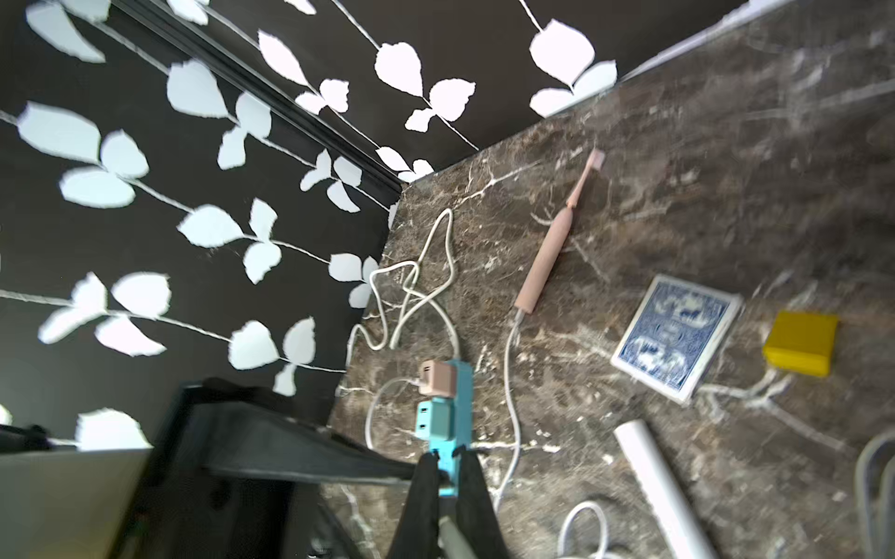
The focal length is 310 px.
> What is the depth value of the plug near (436, 371)?
The plug near (436, 371) sits 0.411m from the camera.
> In the real world, how wide is the plug near (436, 371)?
To grasp the plug near (436, 371), the gripper must open about 0.050m.
> How far do you reckon the toothbrush handle near (551, 245) is from the plug near (436, 371)?
The Euclidean distance from the toothbrush handle near (551, 245) to the plug near (436, 371) measures 0.214m.
